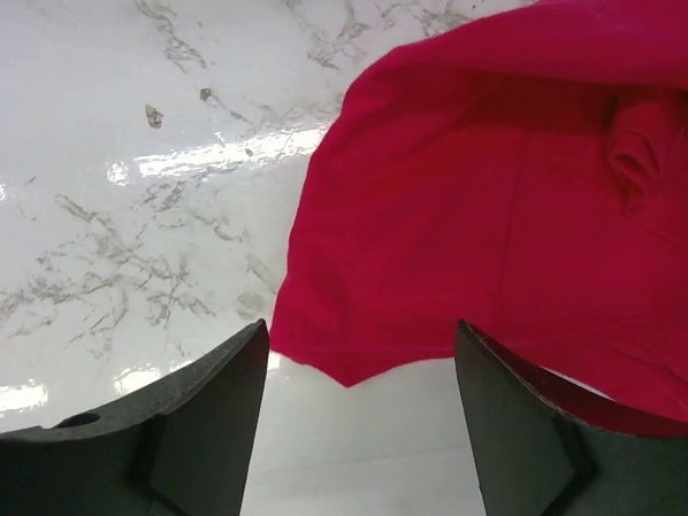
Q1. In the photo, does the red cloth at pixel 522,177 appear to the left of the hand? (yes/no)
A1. no

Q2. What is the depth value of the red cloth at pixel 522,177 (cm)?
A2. 19.3

